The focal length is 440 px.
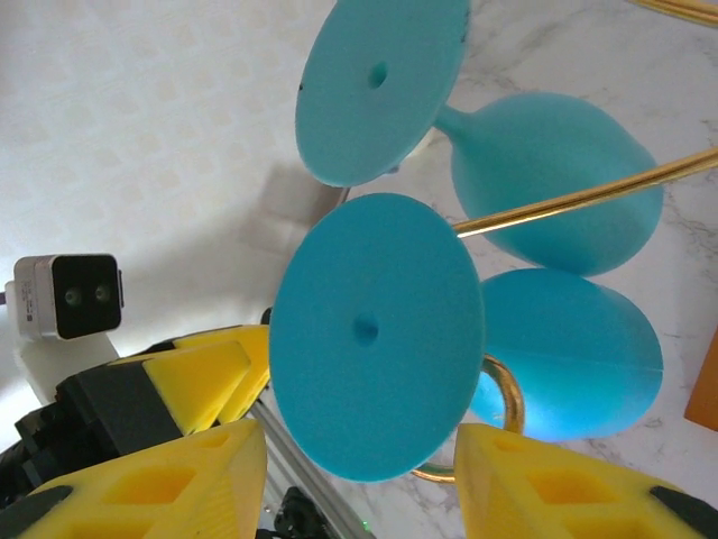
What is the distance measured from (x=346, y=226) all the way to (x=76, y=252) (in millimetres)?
526

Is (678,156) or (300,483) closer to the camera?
(678,156)

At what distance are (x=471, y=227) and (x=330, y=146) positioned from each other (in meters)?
0.058

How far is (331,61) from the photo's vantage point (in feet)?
0.509

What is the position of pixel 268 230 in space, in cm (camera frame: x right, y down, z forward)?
(-14.1, -6.7, 69.4)

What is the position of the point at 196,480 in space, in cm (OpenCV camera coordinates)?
(-2.5, 3.2, 6.7)

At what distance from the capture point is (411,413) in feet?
0.333

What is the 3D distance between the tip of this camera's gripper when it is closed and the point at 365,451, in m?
0.017

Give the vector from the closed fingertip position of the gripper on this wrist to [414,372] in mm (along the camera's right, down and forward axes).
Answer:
(12, -13, 10)

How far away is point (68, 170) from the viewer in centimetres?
49.6

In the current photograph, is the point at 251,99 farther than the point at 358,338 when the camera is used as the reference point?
Yes

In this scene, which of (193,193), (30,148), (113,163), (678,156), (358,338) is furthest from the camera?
(193,193)

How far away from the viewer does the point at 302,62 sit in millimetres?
631

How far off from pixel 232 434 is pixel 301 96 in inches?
4.99

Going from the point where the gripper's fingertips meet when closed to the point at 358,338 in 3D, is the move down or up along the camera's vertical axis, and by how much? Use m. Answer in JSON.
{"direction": "up", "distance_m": 0.019}

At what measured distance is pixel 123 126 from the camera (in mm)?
517

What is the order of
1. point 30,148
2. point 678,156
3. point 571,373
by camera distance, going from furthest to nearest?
point 30,148
point 678,156
point 571,373

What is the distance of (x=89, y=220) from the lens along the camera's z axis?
528mm

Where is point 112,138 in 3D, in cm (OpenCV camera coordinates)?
(-28.9, -15.8, 51.4)

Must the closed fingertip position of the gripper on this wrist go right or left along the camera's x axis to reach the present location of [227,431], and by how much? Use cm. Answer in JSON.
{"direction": "left", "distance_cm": 2.6}

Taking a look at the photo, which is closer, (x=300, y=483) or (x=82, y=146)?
(x=82, y=146)

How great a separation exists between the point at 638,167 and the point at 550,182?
0.054 metres

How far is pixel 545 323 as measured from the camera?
0.176 metres

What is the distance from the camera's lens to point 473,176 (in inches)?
7.31

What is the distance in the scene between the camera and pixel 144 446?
0.183 meters

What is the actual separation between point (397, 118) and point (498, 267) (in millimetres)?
370

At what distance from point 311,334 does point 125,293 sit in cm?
54.4
